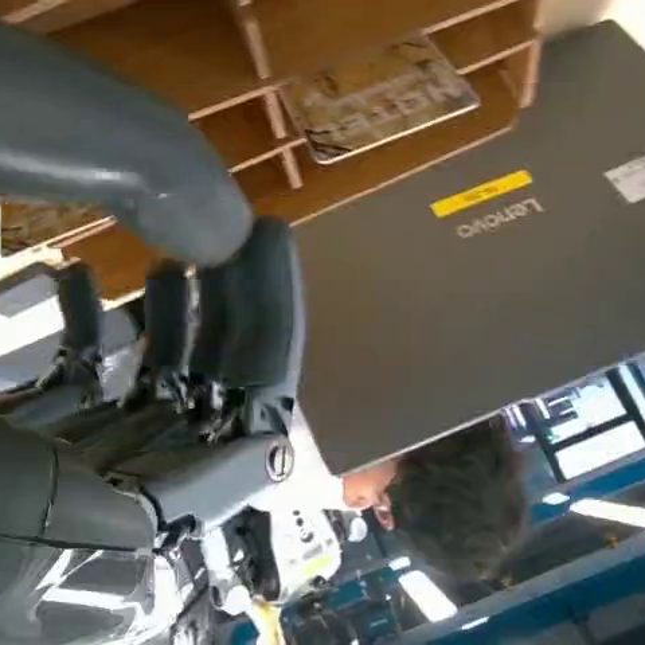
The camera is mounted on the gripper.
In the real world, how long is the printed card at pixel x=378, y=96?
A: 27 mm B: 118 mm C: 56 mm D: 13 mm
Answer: C
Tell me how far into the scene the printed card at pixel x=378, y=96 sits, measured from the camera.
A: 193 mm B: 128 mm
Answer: A
